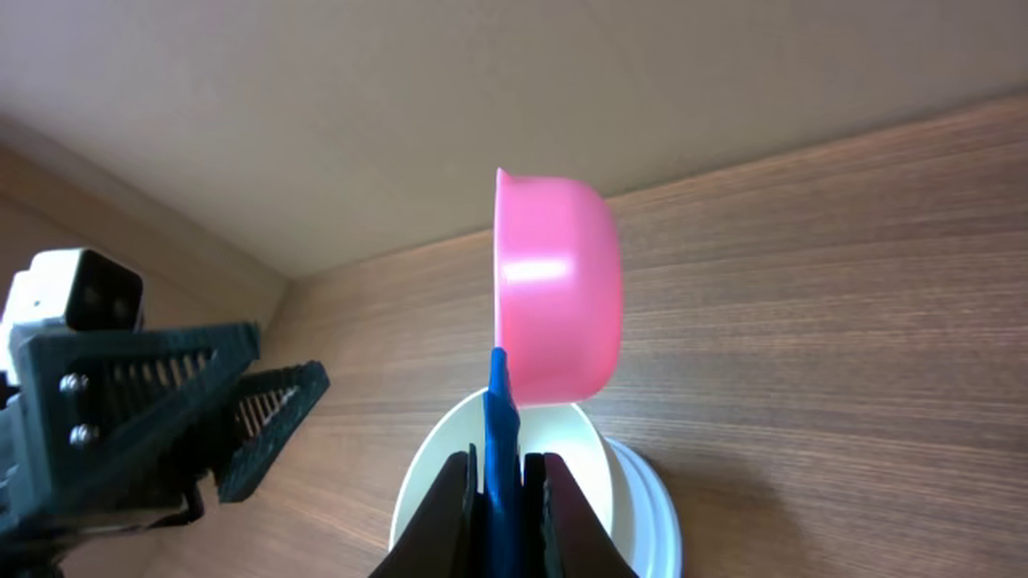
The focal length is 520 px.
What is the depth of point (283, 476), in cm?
67.8
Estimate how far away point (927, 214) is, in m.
0.33
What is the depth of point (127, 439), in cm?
18.0
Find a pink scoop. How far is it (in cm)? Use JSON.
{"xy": [554, 233], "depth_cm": 13.0}
